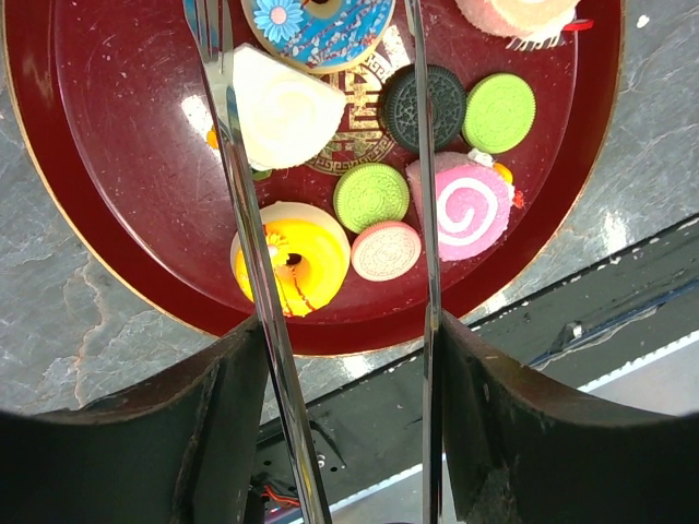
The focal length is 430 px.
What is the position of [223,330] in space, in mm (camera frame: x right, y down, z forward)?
(-82, 41, 263)

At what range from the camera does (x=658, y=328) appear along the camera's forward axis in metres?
0.358

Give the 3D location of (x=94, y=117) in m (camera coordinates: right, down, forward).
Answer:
(-0.133, -0.074, 0.215)

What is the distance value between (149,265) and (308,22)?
159mm

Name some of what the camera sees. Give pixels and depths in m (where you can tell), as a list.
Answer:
- green macaron (371, 197): 0.252 m
- red tray (121, 153): 0.224 m
- yellow donut (296, 263)
- white swirl roll (286, 104): 0.192 m
- pink swirl roll (464, 209): 0.236 m

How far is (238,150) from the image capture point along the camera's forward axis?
120 mm

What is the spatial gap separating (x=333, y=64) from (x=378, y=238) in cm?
10.1

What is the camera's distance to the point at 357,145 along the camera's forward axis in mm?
245

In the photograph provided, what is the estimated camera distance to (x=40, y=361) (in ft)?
0.906

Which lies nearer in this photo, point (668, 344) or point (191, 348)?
point (191, 348)

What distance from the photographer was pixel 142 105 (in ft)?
0.709

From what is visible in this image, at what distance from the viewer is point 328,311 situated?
294mm

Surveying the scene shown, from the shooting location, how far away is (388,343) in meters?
0.287

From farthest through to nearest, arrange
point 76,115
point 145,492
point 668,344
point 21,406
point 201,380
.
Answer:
1. point 668,344
2. point 21,406
3. point 76,115
4. point 201,380
5. point 145,492

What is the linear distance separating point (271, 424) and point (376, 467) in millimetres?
107

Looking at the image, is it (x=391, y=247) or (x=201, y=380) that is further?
(x=391, y=247)

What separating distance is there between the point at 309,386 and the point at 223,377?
24.4 centimetres

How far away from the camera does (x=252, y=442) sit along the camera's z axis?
0.120 meters
